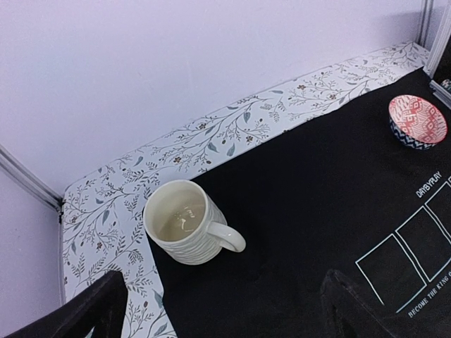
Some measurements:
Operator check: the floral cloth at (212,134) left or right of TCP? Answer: Left.
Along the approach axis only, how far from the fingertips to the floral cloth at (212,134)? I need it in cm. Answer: 39.2cm.
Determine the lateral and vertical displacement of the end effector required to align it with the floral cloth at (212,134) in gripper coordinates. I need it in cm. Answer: Left 2.4cm and down 6.0cm.
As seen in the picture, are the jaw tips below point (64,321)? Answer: No.
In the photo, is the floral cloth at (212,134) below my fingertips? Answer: No.
